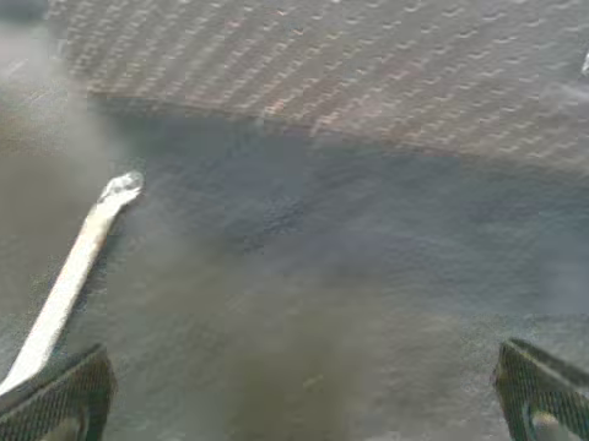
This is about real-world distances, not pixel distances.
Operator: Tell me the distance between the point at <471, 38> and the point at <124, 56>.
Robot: 28.1 centimetres
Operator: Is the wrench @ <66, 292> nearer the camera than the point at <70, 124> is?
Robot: Yes
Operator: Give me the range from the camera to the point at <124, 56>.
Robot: 34.6 centimetres
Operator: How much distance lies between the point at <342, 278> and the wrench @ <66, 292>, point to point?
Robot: 20.6 centimetres
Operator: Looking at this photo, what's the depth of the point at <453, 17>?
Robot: 26.1 centimetres
